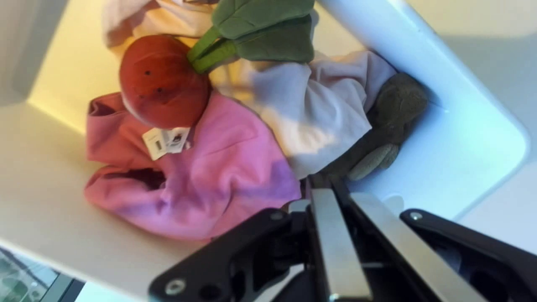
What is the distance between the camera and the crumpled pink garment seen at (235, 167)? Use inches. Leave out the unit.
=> 10.6
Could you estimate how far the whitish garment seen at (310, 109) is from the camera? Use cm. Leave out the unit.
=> 26.6
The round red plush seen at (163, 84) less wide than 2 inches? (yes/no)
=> no
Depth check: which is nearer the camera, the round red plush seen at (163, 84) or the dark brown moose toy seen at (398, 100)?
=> round red plush
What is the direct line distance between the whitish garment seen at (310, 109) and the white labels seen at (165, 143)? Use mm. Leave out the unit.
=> 144
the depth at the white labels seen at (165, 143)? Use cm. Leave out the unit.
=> 30.1
